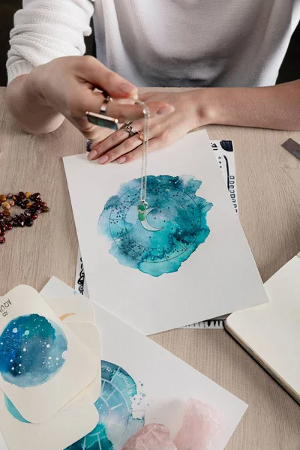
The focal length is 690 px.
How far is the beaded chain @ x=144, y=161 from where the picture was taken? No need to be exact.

Along the camera's viewing axis, the beaded chain @ x=144, y=161 is 1.05 meters out.

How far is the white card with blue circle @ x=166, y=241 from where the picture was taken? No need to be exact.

Along the camera's viewing axis, the white card with blue circle @ x=166, y=241 is 0.98 meters out.

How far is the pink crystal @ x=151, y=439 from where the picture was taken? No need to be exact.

Along the camera's viewing axis, the pink crystal @ x=151, y=439 is 0.84 meters out.

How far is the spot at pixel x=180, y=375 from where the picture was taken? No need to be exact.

Along the camera's viewing axis, the spot at pixel x=180, y=375 is 0.89 meters out.

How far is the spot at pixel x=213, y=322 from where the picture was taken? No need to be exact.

Along the camera's viewing axis, the spot at pixel x=213, y=322 is 0.93 meters out.

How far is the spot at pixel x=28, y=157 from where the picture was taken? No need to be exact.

Along the camera's viewing axis, the spot at pixel x=28, y=157 is 1.07 meters out.

